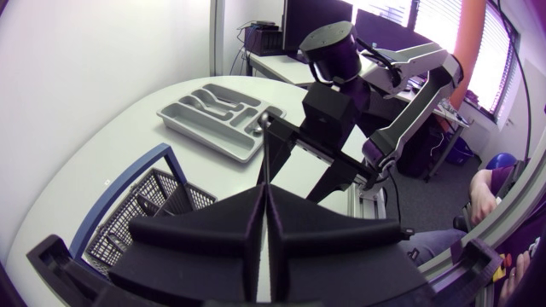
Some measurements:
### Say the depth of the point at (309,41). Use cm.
about 19.9 centimetres

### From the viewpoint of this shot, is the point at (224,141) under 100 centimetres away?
yep

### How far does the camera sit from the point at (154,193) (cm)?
about 33.1 centimetres

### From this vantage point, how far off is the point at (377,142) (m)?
about 0.363 metres

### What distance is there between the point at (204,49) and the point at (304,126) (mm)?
about 1208 millimetres

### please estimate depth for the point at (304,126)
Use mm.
about 214 millimetres

